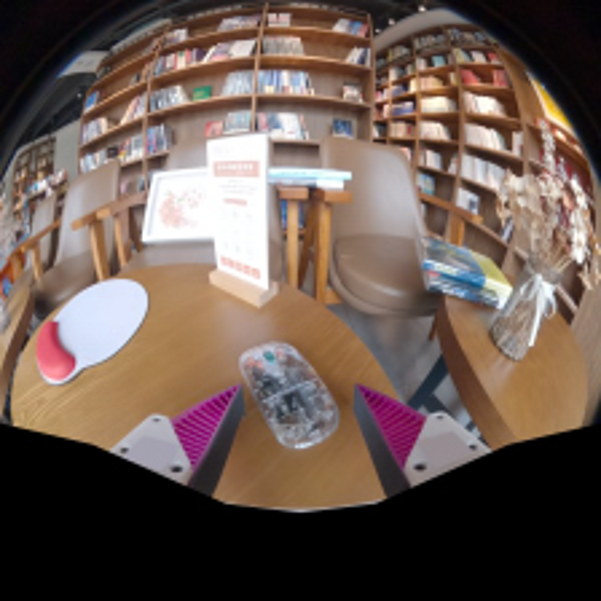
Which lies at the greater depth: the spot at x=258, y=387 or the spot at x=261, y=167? spot at x=261, y=167
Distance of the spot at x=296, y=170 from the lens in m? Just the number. 0.55
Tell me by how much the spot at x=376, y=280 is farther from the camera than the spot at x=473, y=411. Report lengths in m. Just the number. 0.37
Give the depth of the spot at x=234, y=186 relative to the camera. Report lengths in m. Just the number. 0.26
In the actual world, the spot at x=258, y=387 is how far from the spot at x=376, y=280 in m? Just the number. 0.48
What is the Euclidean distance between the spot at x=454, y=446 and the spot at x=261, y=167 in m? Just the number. 0.28
